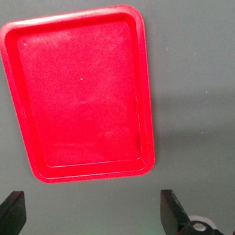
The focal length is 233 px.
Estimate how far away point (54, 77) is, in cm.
45.9
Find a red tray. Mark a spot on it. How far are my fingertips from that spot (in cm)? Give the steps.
Where the fingertips would meet: pixel (93, 205), depth ≈ 16.4 cm
Red tray: pixel (79, 91), depth ≈ 46.7 cm
Forward = object depth − fingertip depth = 46.7 − 16.4 = 30.3 cm
Right of the fingertips ≈ -4.7 cm
Down from the fingertips ≈ -11.5 cm
Distance = √(forward² + right² + down²) = √(30.3² + (-4.7)² + (-11.5)²) = 32.7 cm
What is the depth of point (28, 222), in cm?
58.0
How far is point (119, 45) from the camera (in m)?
0.43
